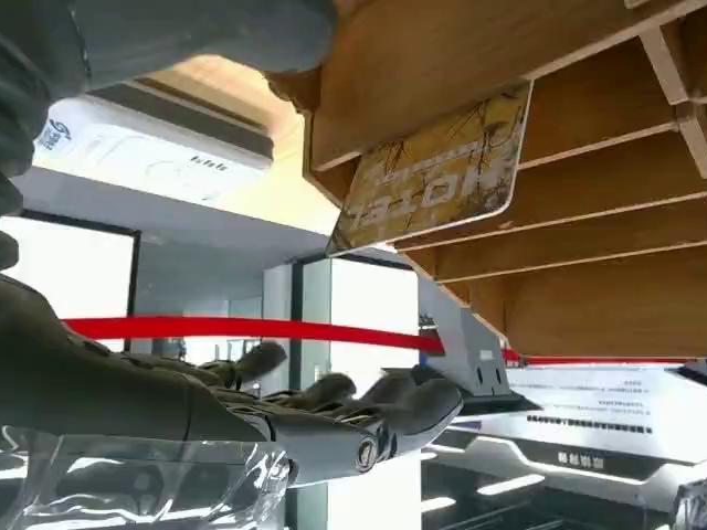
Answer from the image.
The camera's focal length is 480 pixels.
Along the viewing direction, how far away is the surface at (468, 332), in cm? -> Estimated at 149.4 cm.
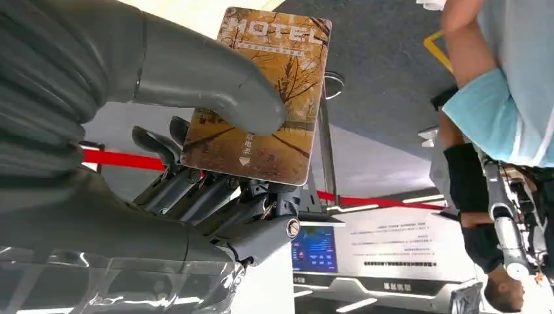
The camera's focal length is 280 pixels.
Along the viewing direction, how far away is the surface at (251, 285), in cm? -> Estimated at 318.3 cm.
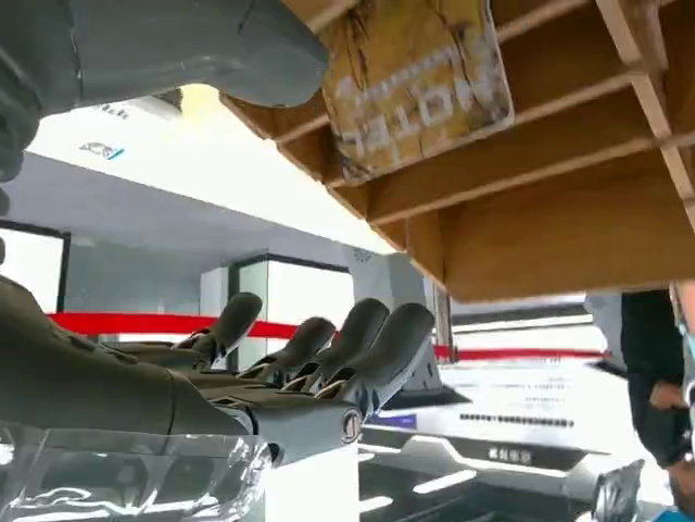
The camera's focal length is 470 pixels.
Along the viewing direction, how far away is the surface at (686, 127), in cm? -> Estimated at 12.8 cm.
